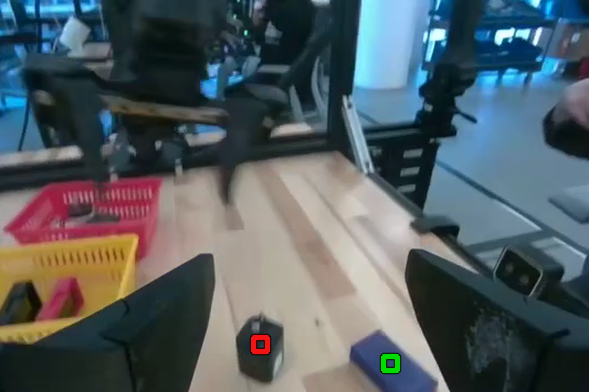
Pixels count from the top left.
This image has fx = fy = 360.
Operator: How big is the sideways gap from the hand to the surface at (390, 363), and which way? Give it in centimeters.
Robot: 7.6 to the right
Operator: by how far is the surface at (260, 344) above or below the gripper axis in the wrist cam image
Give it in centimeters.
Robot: 14.4 down
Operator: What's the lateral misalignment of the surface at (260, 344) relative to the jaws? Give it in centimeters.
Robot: 2.8 to the left
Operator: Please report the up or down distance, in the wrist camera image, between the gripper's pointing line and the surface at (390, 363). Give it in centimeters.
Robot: 16.2 down
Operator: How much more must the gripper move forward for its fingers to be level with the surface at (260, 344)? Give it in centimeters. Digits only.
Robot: 12.6
